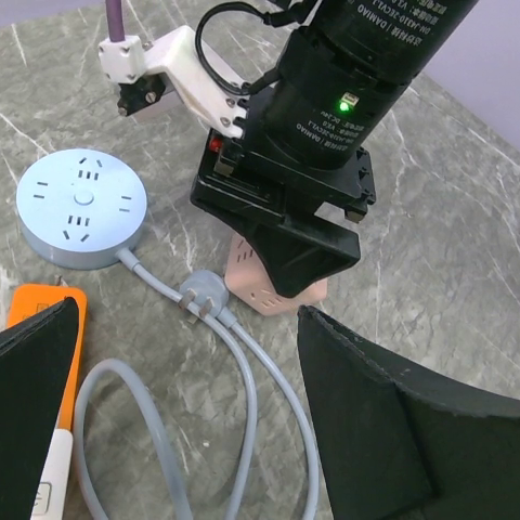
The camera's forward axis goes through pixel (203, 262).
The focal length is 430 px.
Estimate the position of the round blue power strip with respect to the gripper's fingertips: three numbers x, y, z in mm, camera axes x right, y down, z forward.
(-90, -69, 184)
